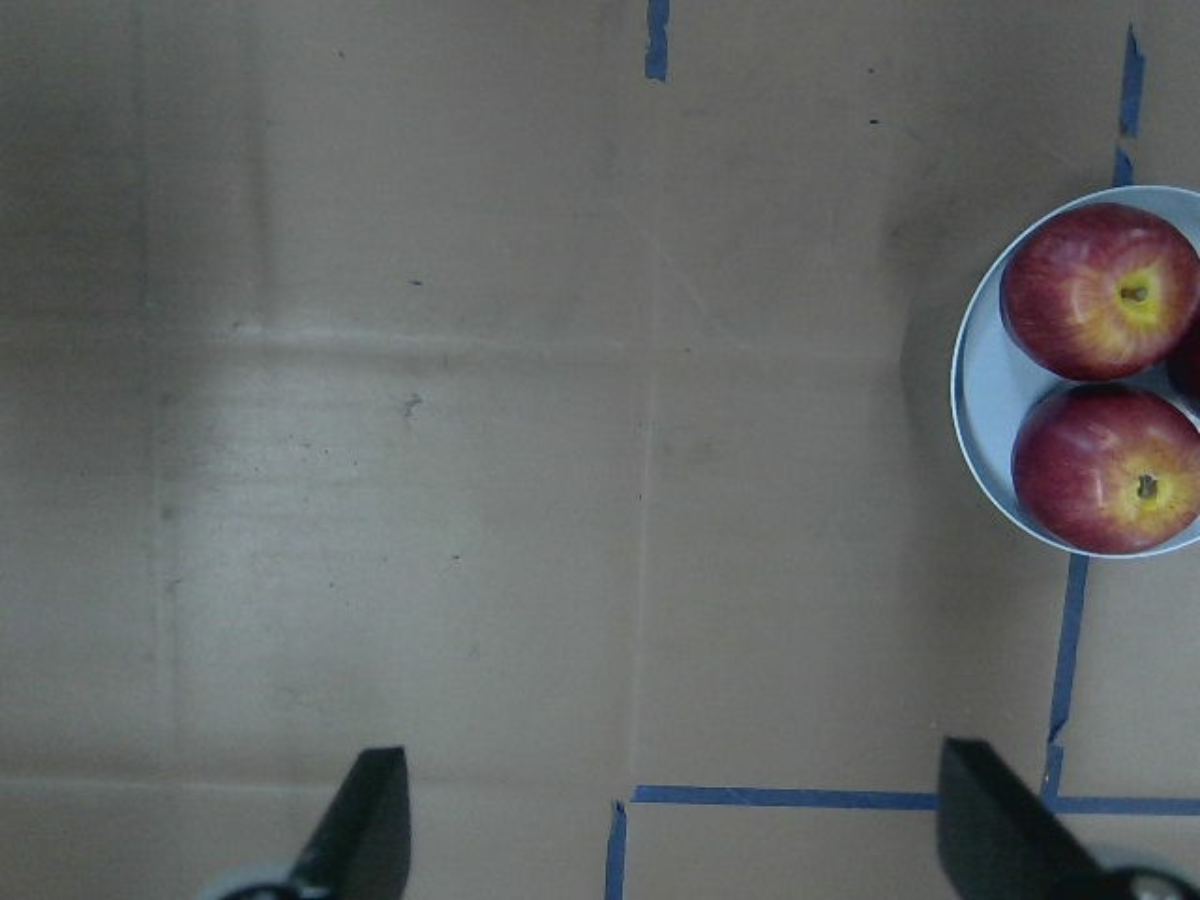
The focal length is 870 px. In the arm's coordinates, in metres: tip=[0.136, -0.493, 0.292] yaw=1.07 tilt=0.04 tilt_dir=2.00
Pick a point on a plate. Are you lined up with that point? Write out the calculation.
Plate: pixel (998, 383)
Spot straight below the gripper: (619, 524)
Offset right in the image ≈ 0.191 m
Offset up in the image ≈ 0.067 m
Image right, in the arm's axes = (cos(yaw), sin(yaw)) = (cos(1.07), sin(1.07)) = (0.480, 0.877)
Image up, in the arm's axes = (-sin(yaw), cos(yaw)) = (-0.877, 0.480)
Move = offset right × image right + offset up × image up = 0.191 × (0.480, 0.877) + 0.067 × (-0.877, 0.480) = (0.033, 0.200) m
Target = tip + move = (0.136, -0.493) + (0.033, 0.200) = (0.169, -0.293) m
Distance to move = √(0.033² + 0.200²) = 0.203 m
Lined up (within 0.02 m)? 0.203 ≥ 0.02, so no
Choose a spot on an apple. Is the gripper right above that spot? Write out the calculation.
Apple: pixel (1101, 285)
Spot straight below the gripper: (619, 524)
Offset right in the image ≈ 0.205 m
Offset up in the image ≈ 0.107 m
Image right, in the arm's axes = (cos(yaw), sin(yaw)) = (cos(1.07), sin(1.07)) = (0.480, 0.877)
Image up, in the arm's axes = (-sin(yaw), cos(yaw)) = (-0.877, 0.480)
Move = offset right × image right + offset up × image up = 0.205 × (0.480, 0.877) + 0.107 × (-0.877, 0.480) = (0.005, 0.231) m
Target = tip + move = (0.136, -0.493) + (0.005, 0.231) = (0.141, -0.262) m
Distance to move = √(0.005² + 0.231²) = 0.231 m
Lined up (within 0.02 m)? 0.231 ≥ 0.02, so no
